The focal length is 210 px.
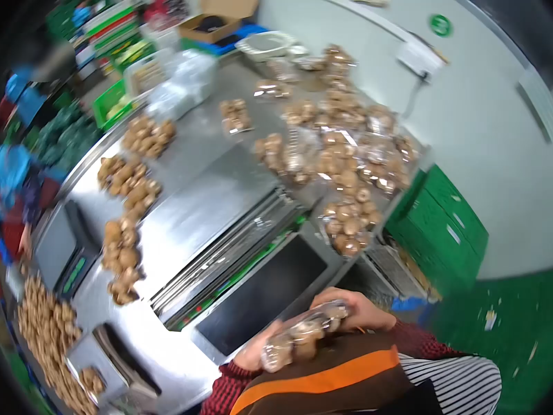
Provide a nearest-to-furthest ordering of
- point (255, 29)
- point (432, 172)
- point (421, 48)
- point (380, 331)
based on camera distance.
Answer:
point (380, 331), point (421, 48), point (432, 172), point (255, 29)

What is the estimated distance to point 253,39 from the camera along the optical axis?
2.816 feet

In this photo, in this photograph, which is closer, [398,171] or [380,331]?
[380,331]

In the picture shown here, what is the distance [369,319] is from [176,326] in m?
0.453

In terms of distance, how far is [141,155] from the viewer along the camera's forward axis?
2.246ft

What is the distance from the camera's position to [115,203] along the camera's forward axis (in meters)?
0.641

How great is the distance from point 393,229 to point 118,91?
3.014 meters

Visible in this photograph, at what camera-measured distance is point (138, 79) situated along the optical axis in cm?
123.3

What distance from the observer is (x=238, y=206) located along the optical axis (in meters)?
0.536

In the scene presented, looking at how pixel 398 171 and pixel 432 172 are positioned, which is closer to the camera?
pixel 398 171

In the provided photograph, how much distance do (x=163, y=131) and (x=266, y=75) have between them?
0.562 meters

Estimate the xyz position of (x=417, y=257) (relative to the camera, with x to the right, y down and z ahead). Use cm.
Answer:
(70.1, 25.6, 87.3)

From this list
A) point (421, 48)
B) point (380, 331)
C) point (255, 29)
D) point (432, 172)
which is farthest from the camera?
point (255, 29)

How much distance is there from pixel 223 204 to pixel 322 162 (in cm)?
32.5

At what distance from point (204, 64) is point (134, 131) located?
1.290 feet

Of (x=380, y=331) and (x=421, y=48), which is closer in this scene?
(x=380, y=331)

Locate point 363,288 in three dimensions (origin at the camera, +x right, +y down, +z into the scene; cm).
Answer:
(63.4, 60.2, 139.7)

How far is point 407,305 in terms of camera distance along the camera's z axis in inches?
50.91

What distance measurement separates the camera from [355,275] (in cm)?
142.8

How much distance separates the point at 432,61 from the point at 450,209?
2.285ft

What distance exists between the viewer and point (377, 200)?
70.4 cm

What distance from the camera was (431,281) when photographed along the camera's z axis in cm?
86.8

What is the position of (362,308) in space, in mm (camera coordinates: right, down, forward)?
(151, 182, 325)
